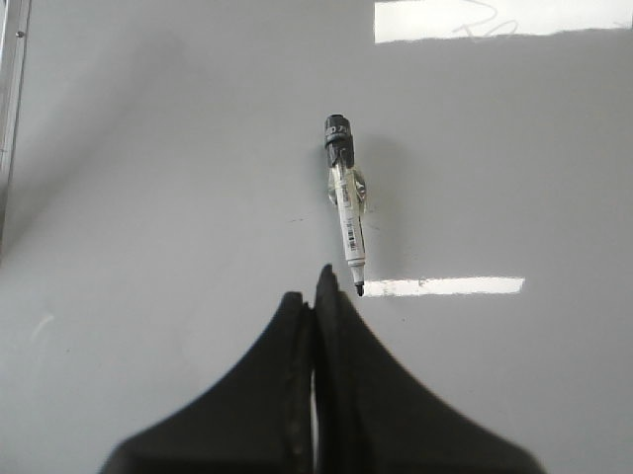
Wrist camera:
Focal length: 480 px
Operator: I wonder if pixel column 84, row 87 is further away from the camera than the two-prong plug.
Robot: not in view
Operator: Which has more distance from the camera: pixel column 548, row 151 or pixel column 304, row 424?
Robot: pixel column 548, row 151
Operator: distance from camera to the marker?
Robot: 348 mm
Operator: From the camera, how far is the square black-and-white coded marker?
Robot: not in view
